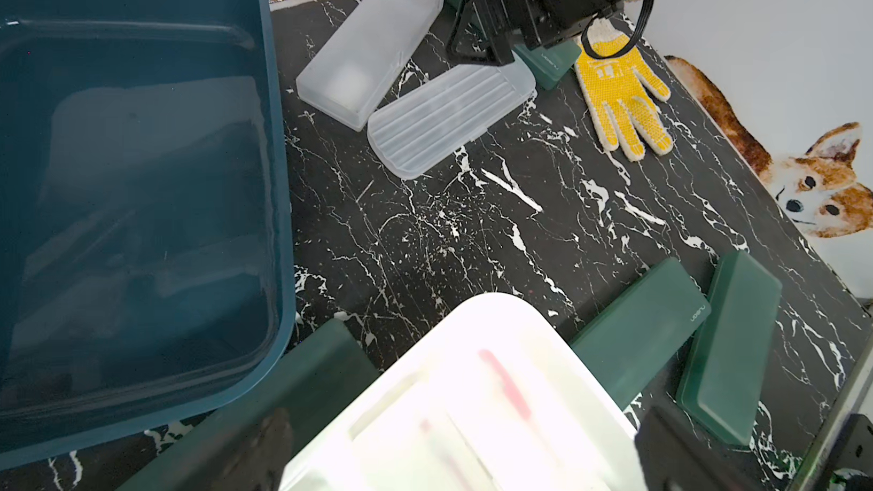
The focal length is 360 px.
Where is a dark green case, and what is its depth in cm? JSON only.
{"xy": [726, 361], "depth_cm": 37.2}
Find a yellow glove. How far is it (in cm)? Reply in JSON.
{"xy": [623, 110], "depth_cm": 48.2}
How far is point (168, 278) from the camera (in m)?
0.285
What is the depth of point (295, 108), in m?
0.365
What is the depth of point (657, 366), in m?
0.351
